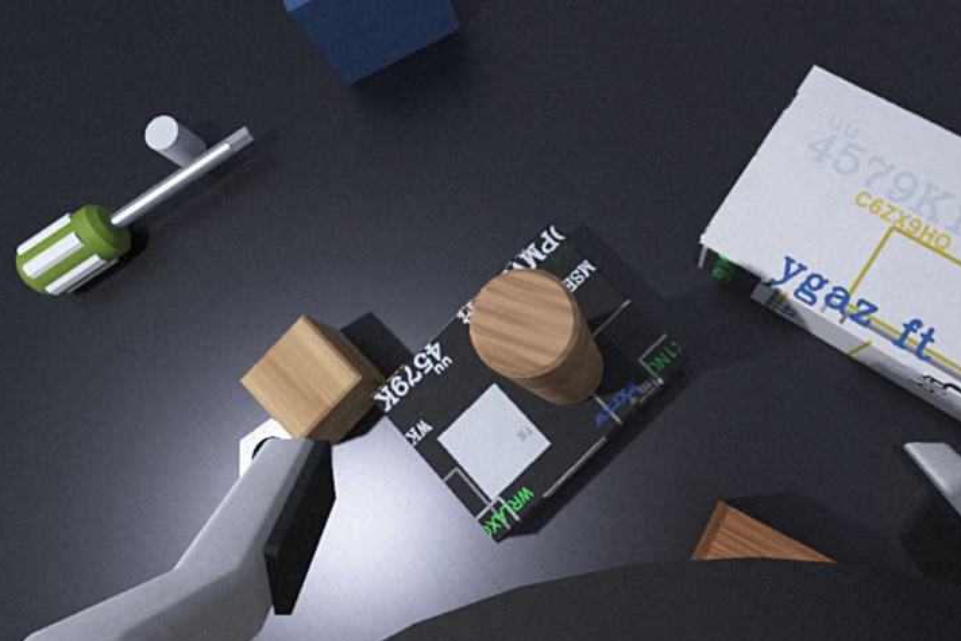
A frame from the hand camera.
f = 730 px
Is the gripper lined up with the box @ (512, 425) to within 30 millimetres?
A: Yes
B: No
B

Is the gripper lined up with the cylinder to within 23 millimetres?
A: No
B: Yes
B

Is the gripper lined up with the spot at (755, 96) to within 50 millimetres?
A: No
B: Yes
A

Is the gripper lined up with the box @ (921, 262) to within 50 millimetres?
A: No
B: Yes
A

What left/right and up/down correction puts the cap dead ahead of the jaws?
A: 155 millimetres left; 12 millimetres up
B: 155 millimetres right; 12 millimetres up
A

